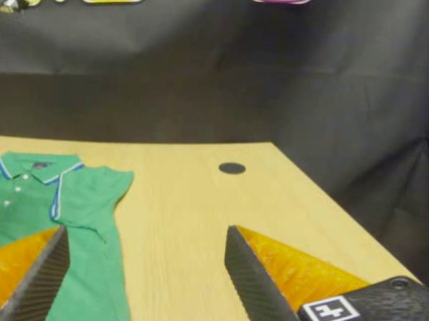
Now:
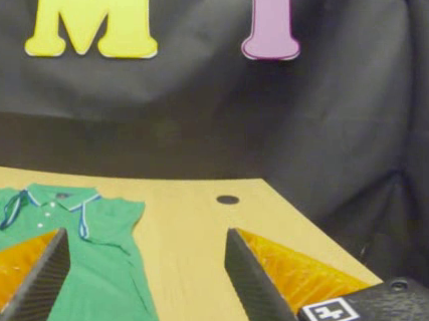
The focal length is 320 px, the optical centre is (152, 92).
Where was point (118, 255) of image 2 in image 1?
[94, 239]
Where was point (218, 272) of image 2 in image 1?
[215, 264]
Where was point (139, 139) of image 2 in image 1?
[128, 98]
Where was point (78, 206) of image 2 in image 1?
[55, 177]
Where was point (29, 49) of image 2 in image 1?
[4, 0]
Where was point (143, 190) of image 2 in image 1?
[133, 156]
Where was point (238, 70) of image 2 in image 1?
[241, 16]
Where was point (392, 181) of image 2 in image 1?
[417, 149]
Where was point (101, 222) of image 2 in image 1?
[79, 197]
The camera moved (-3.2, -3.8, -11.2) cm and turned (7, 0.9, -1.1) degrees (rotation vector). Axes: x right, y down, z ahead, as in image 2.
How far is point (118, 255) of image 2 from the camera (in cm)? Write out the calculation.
In image 1: (94, 239)
Lens distortion: too large to triangulate
Depth ≈ 45.6 cm
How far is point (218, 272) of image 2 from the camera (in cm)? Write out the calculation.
In image 1: (215, 264)
Lens distortion: too large to triangulate
Depth ≈ 41.3 cm
